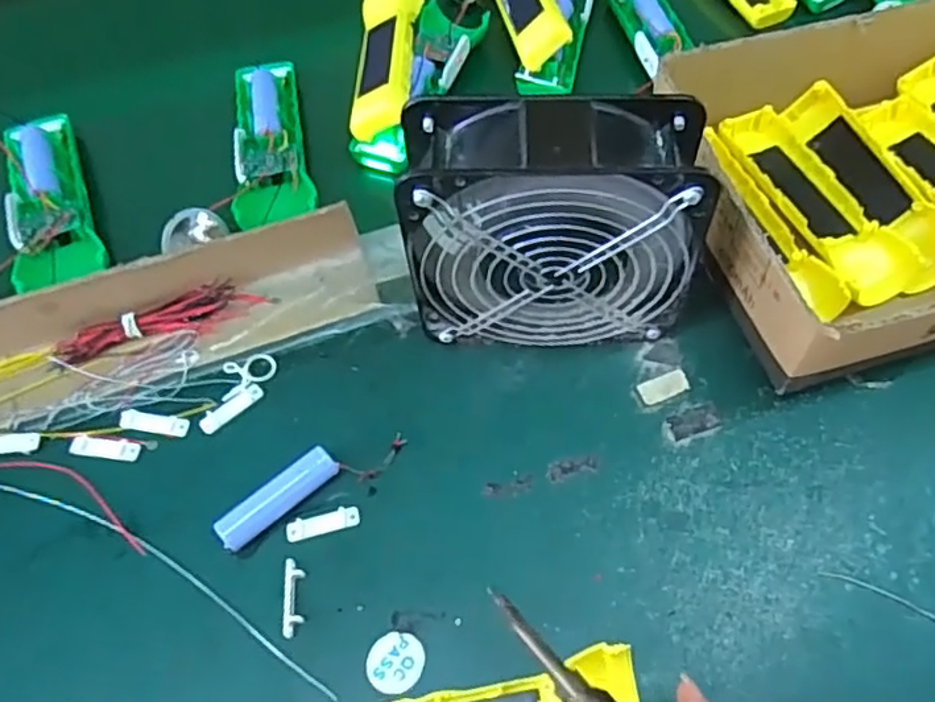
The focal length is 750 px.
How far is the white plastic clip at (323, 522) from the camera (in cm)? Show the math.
Endpoints: (285, 533), (360, 513)
Real size ≈ 4.1 cm
Size in the image = √((360 − 285)² + (533 − 513)²) = 78 px
Distance = focal length × real size / size in the image = 750 × 4.1 / 78 = 39.4 cm
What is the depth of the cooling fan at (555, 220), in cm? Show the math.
Endpoints: (394, 200), (716, 200)
Real size ≈ 17.6 cm
Size in the image = 716 − 394 = 322 px
Distance = focal length × real size / size in the image = 750 × 17.6 / 322 = 41.0 cm
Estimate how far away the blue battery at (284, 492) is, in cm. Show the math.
Endpoints: (220, 542), (332, 456)
Real size ≈ 7.5 cm
Size in the image = √((332 − 220)² + (542 − 456)²) = 141 px
Distance = focal length × real size / size in the image = 750 × 7.5 / 141 = 39.9 cm
